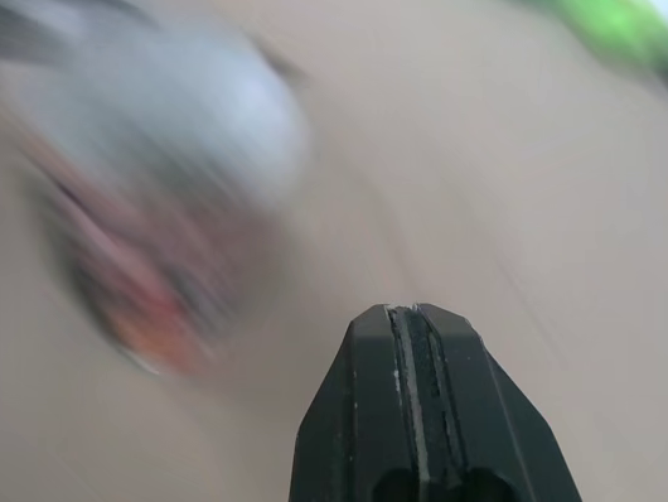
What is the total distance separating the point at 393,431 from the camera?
0.195 ft

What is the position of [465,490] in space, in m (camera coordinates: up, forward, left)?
(-0.028, 0.056, -0.016)

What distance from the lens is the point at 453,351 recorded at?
2.80 inches

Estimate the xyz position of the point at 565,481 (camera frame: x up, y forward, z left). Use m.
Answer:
(-0.028, 0.057, -0.028)

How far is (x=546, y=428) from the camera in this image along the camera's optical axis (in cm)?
6.2

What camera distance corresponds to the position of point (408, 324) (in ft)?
0.256

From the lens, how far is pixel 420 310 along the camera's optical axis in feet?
0.272

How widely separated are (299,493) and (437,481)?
0.053 feet

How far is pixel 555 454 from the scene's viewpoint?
2.33 inches

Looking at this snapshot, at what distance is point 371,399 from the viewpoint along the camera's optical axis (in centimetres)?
6.4

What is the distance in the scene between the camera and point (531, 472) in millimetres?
56

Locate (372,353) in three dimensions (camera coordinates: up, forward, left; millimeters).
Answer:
(-15, 72, -6)

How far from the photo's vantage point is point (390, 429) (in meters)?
0.060
